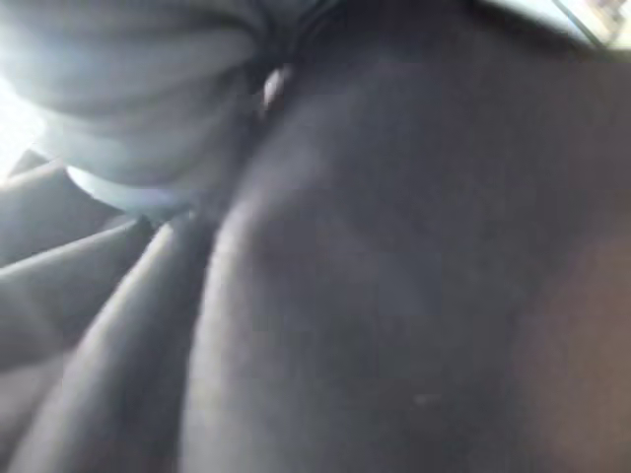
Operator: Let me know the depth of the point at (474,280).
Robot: Close to 62 millimetres.
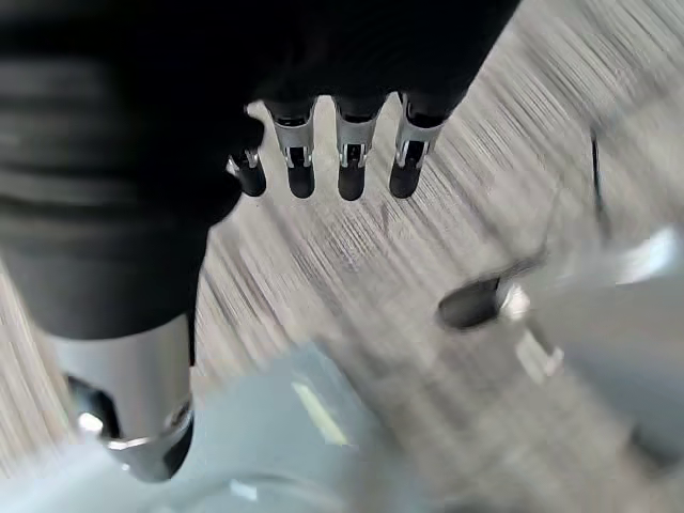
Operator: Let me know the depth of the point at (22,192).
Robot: Close to 47 millimetres.
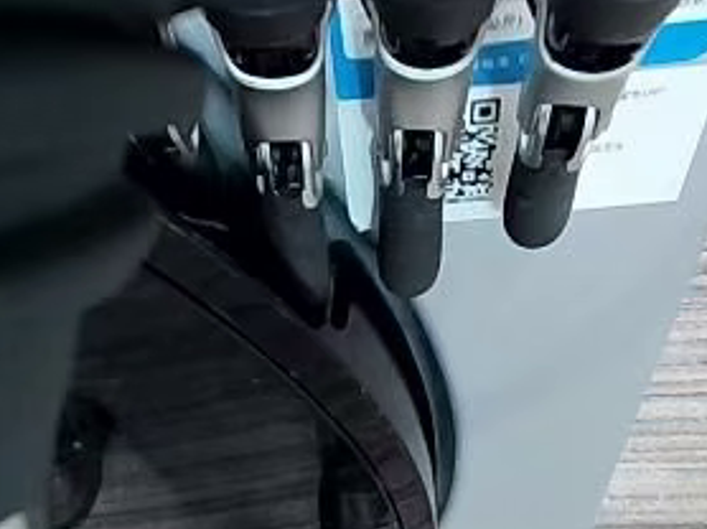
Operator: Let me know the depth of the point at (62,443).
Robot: Close to 219 millimetres.
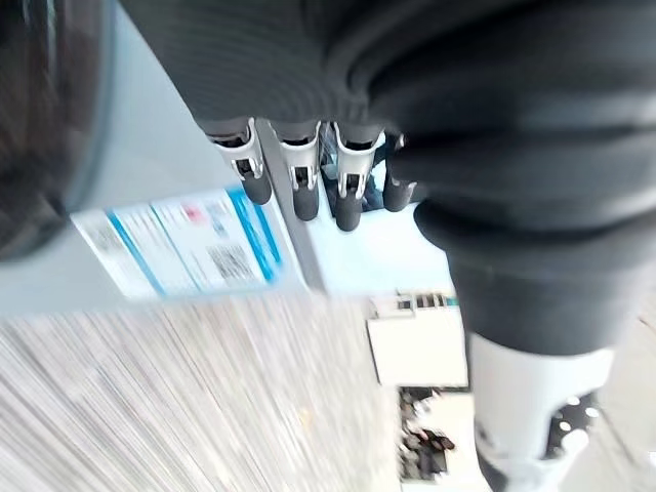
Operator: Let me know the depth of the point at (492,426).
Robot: Close to 87 millimetres.
